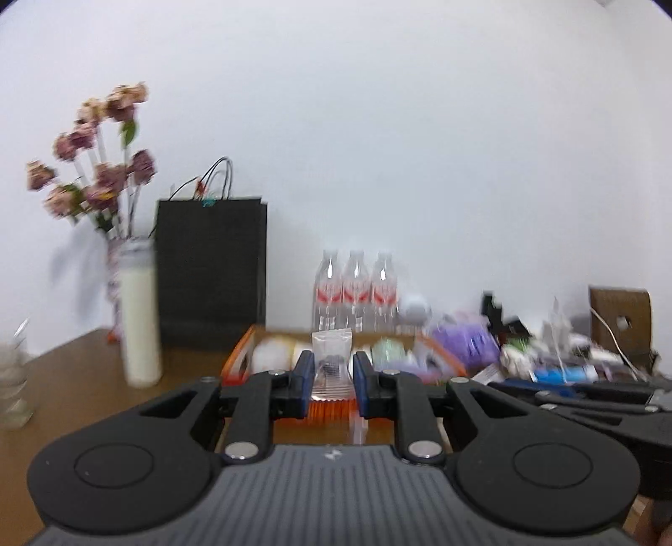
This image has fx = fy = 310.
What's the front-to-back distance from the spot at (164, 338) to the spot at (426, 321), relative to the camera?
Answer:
Approximately 0.102 meters.
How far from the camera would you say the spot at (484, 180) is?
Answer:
Approximately 0.749 meters.
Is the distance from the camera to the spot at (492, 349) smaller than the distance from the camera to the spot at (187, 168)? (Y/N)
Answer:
Y.
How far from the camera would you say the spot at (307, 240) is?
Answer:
Approximately 0.732 meters.
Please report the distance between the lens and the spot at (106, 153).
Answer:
Approximately 0.652 meters.
